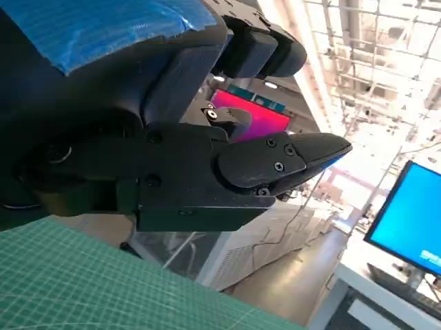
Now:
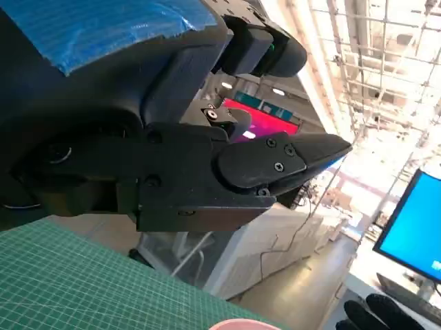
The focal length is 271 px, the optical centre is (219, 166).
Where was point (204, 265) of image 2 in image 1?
[196, 257]
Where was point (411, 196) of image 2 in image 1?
[401, 189]
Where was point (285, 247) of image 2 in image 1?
[277, 240]
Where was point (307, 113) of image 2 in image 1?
[299, 106]
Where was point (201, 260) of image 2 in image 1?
[193, 252]
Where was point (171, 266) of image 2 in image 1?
[162, 258]
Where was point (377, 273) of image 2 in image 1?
[368, 263]
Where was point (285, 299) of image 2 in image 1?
[277, 290]
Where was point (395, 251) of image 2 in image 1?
[385, 242]
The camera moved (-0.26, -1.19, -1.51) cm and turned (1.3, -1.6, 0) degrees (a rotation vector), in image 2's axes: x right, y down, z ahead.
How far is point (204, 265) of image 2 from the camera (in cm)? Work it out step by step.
In image 1: (196, 257)
Lens distortion: small
With the camera's turn undone = (196, 257) rotated by (-1.3, 1.6, 0) degrees = (203, 264)
Disparity in x = 203 - 204 = -1 px, too small to triangulate
Depth ~ 149.5 cm
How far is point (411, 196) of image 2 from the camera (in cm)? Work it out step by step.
In image 1: (401, 189)
Lens distortion: small
With the camera's turn undone = (401, 189) rotated by (-1.3, 1.6, 0) degrees = (413, 196)
Disparity in x = 413 - 411 = 2 px, too small to triangulate
Depth ~ 99.1 cm
